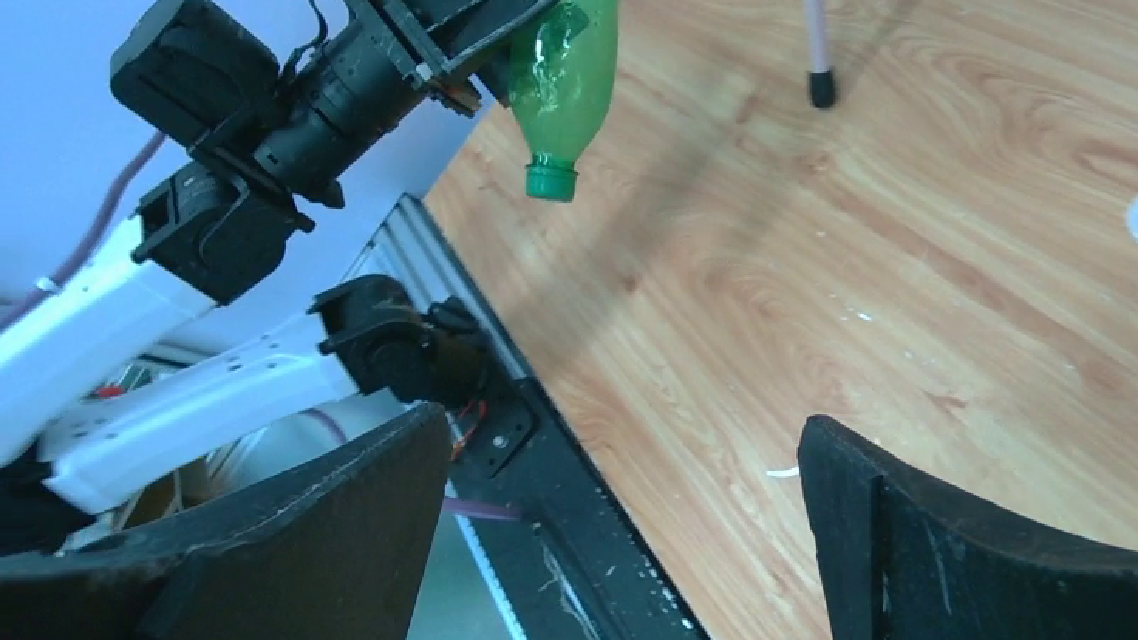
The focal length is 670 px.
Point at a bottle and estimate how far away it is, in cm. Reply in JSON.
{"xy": [566, 51], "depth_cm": 37.2}
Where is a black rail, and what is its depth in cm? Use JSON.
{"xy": [572, 515], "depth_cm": 50.4}
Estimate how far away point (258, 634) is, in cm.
7.8
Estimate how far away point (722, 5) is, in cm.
57.7
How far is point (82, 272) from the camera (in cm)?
39.5
